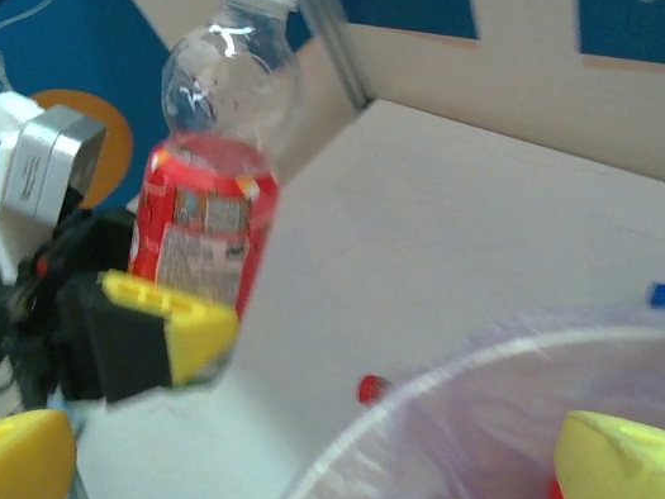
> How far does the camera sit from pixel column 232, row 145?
Approx. 20.3 cm
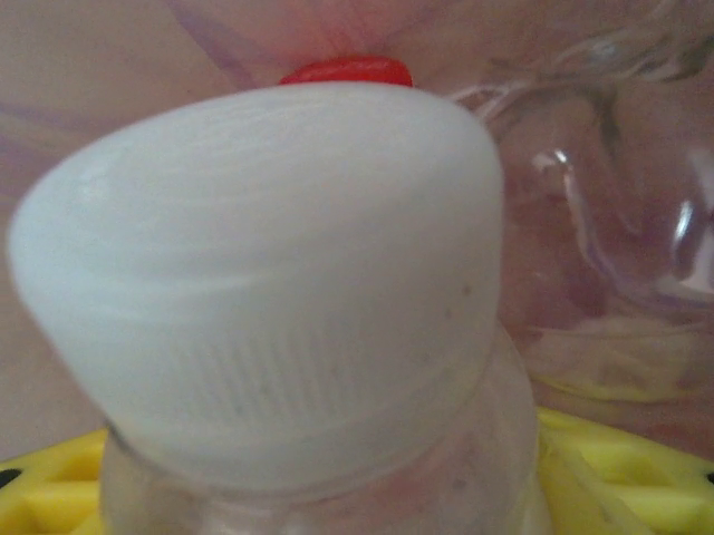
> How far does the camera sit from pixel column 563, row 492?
Approx. 6.2 cm
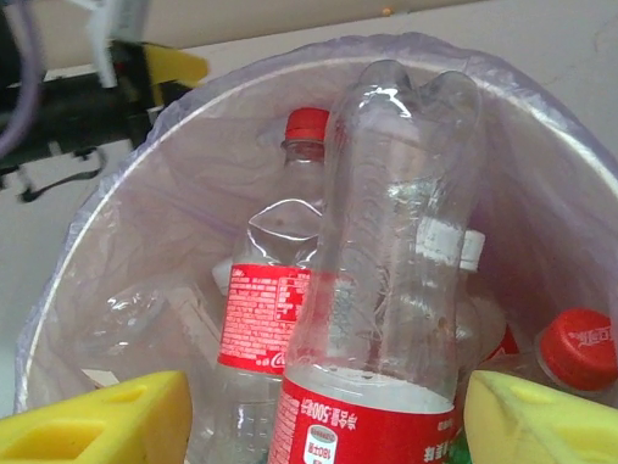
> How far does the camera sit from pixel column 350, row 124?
Approx. 18.1 cm
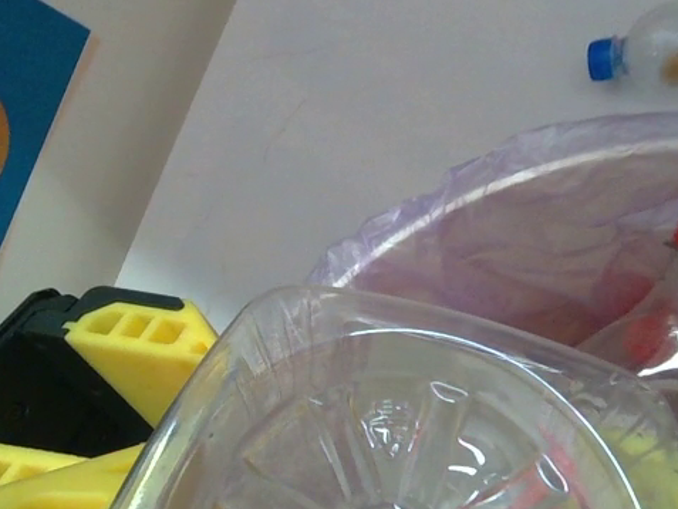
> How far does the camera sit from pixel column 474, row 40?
Approx. 52.3 cm
